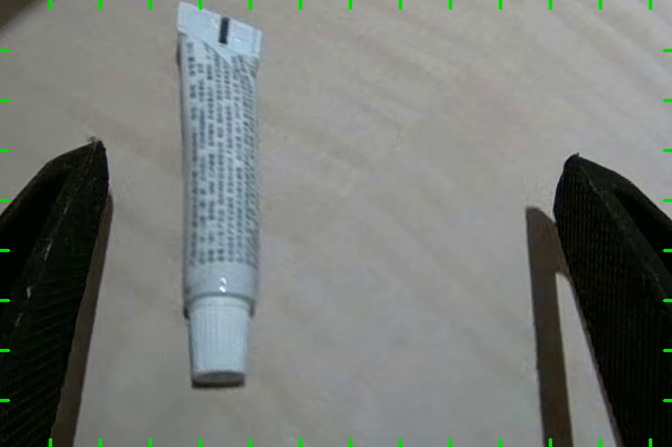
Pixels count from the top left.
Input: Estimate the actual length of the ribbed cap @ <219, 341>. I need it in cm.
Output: Estimated 1.4 cm.
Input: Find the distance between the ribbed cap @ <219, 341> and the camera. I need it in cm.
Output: I'd say 11.6 cm.
